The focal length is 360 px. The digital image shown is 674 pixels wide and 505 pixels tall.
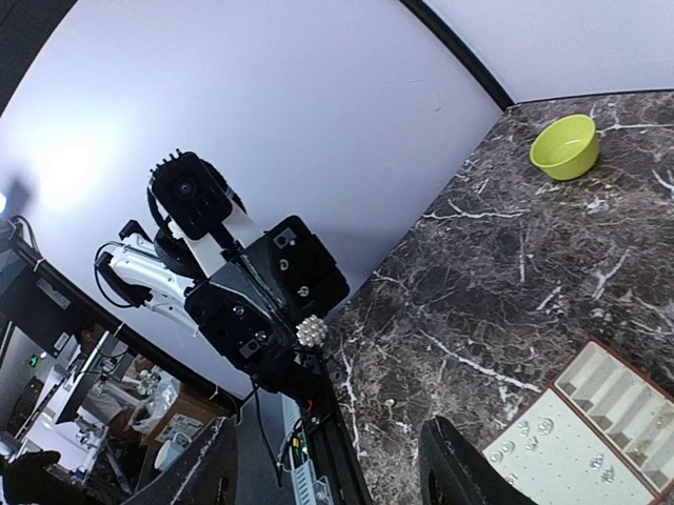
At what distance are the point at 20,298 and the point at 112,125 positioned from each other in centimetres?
51.4

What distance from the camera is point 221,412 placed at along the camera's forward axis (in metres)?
0.828

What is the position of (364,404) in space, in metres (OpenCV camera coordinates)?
(0.056, 0.225, 0.504)

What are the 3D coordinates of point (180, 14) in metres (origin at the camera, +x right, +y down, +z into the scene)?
(-0.309, -0.505, 0.605)

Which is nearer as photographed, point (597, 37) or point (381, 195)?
point (597, 37)

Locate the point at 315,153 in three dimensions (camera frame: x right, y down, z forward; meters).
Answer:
(-0.024, -0.210, 0.737)

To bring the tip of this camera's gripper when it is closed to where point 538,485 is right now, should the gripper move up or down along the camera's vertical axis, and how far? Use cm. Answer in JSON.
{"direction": "down", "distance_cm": 13.7}

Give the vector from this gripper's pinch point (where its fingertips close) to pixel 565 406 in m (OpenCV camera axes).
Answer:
(0.206, 0.081, 0.153)

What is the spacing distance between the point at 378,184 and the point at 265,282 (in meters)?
0.639

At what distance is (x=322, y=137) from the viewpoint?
2.398 feet

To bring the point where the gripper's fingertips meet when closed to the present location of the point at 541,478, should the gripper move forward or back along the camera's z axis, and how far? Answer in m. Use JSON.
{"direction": "forward", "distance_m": 0.125}

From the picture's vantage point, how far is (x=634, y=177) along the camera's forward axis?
0.332 metres

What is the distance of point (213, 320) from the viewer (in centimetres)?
22.1

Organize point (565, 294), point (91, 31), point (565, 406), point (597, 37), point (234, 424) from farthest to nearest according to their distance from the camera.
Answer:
point (234, 424) > point (91, 31) > point (597, 37) > point (565, 294) > point (565, 406)

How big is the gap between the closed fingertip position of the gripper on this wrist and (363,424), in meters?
0.430

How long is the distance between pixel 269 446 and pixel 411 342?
0.349 metres

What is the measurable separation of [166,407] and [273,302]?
0.807 meters

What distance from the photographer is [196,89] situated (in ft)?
2.157

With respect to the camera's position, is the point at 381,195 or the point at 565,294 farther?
the point at 381,195

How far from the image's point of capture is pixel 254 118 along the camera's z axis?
69.5 centimetres

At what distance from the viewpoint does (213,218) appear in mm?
217

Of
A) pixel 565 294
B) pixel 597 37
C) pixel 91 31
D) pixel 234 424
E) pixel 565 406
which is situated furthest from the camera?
pixel 234 424

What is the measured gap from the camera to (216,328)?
0.223 metres

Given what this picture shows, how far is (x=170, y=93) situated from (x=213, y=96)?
0.094m

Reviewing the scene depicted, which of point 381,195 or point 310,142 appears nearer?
point 310,142

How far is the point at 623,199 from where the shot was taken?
1.096 feet

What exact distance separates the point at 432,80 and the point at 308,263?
688 mm
